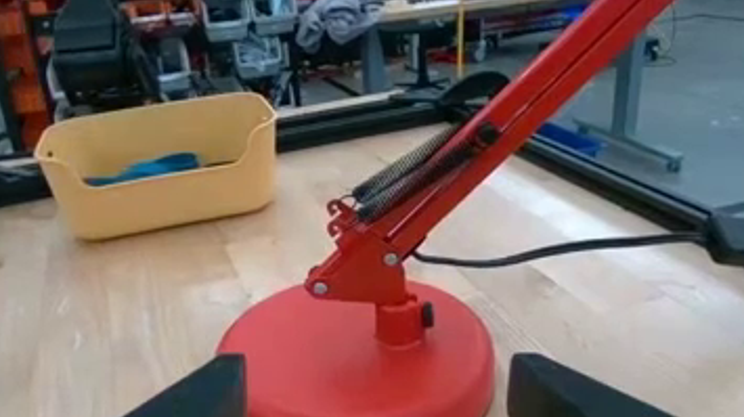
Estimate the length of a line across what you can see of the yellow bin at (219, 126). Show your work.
Real size ~ 18.5 cm
Edge pixels: (48, 185), (273, 147)
Apparent size = sqrt((273 - 48)**2 + (185 - 147)**2) = 228 px
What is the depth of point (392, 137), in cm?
75.5
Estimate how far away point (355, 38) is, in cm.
233.3
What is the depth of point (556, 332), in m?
0.388
